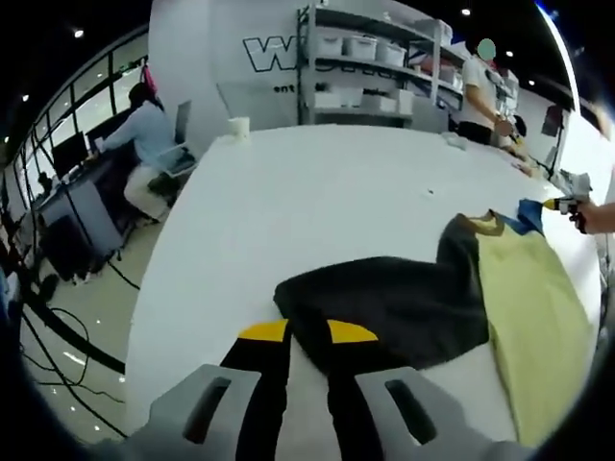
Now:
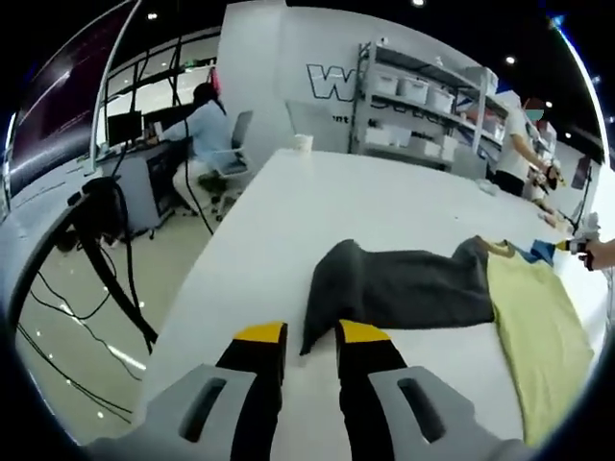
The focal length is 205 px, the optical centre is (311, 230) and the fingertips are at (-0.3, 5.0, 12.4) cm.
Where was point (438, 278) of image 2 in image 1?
[426, 298]
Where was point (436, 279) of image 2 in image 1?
[424, 300]
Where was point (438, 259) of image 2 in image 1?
[421, 272]
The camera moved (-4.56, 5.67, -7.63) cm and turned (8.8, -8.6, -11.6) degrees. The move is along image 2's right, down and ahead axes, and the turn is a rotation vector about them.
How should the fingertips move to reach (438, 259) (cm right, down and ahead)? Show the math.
Same point in image 1: (421, 272)
Lens distortion: large, but it has little effect on this depth
Without the rotation = (421, 272) rotated by (-8.8, 8.6, 11.6) degrees = (456, 341)
Parallax in y = 341 − 259 = 82 px
Pixels from centre = 341 − 230 = 111 px
Depth = (focal length × move down − pixels from centre × move ahead) / parallax = (205 × 5.67 − 111 × (-7.63)) / 82 = (1162.35 − (-846.93)) / 82 = 2009.28 / 82 = 24.5 cm
Right of the camera ≈ 17.8 cm
Down from the camera ≈ 4.2 cm
From the fingertips = (right, down, depth) − fingertips = (17.8, 4.2, 24.5) − (-0.3, 5.0, 12.4) = (18.1, -0.8, 12.1) cm
Would the fingertips close on that exact spot? no
